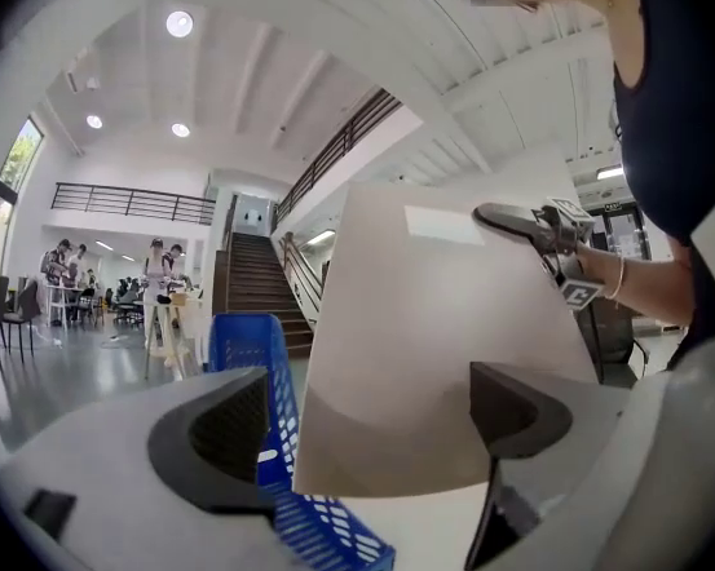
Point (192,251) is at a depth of 4.698 metres.
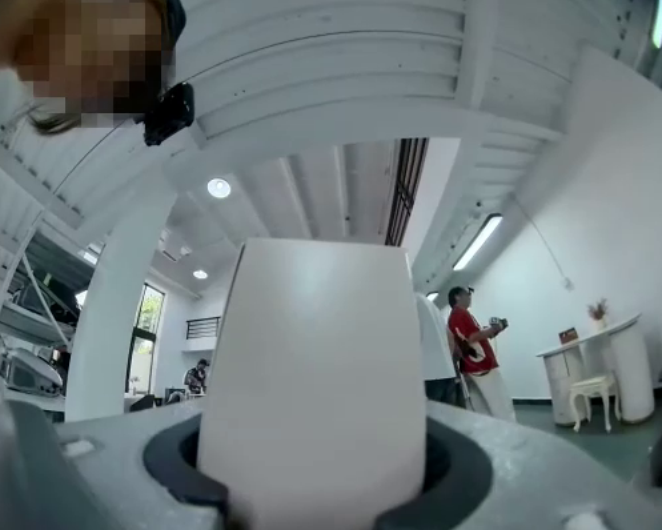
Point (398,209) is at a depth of 3.590 metres.
